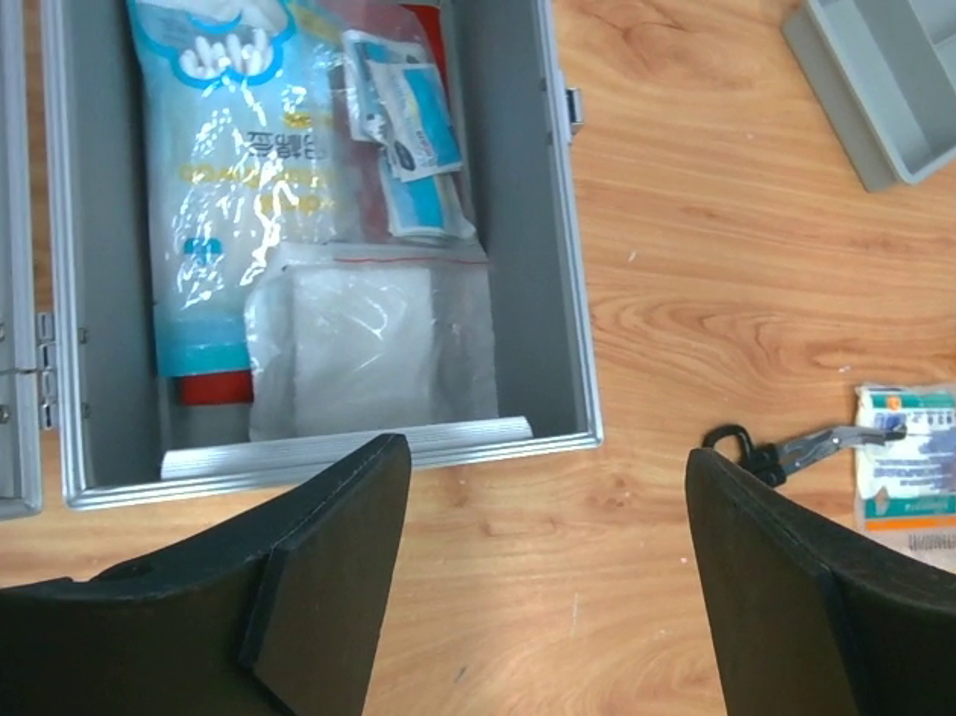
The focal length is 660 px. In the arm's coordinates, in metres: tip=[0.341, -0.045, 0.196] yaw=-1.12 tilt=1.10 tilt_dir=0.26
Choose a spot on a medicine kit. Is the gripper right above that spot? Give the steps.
Medicine kit: pixel (14, 372)
Spot straight below the gripper: (474, 464)
Error right in the picture ≈ -0.124 m
Error up in the picture ≈ 0.018 m
Picture right, in the arm's axes = (cos(yaw), sin(yaw)) = (cos(-1.12), sin(-1.12)) = (0.436, -0.900)
Picture up, in the arm's axes = (-sin(yaw), cos(yaw)) = (0.900, 0.436)
Move = error right × picture right + error up × picture up = -0.124 × (0.436, -0.900) + 0.018 × (0.900, 0.436) = (-0.038, 0.119) m
Target = tip + move = (0.341, -0.045) + (-0.038, 0.119) = (0.303, 0.074) m
Distance to move = √((-0.038)² + 0.119²) = 0.125 m
Lined up (within 0.02 m)? 0.125 ≥ 0.02, so no
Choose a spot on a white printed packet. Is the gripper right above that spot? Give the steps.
White printed packet: pixel (908, 501)
Spot straight below the gripper: (474, 464)
Error right in the picture ≈ 0.321 m
Error up in the picture ≈ -0.008 m
Picture right, in the arm's axes = (cos(yaw), sin(yaw)) = (cos(-1.12), sin(-1.12)) = (0.436, -0.900)
Picture up, in the arm's axes = (-sin(yaw), cos(yaw)) = (0.900, 0.436)
Move = error right × picture right + error up × picture up = 0.321 × (0.436, -0.900) + (-0.008) × (0.900, 0.436) = (0.133, -0.292) m
Target = tip + move = (0.341, -0.045) + (0.133, -0.292) = (0.474, -0.337) m
Distance to move = √(0.133² + (-0.292)²) = 0.321 m
Lined up (within 0.02 m)? 0.321 ≥ 0.02, so no
